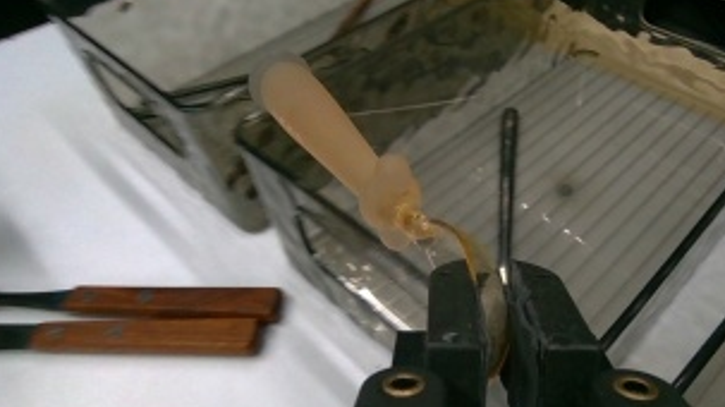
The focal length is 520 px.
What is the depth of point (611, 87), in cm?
33.2
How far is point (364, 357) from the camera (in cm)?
21.9
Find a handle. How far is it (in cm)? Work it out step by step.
Position in the image: (144, 336)
Edge pixels: (32, 337), (259, 337)
Size in pixels = 259 - 32 = 227 px
True size ≈ 10.1 cm
Depth = focal length * true size / size in pixels = 520 * 10.1 / 227 = 23.1 cm
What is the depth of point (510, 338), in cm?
8.7
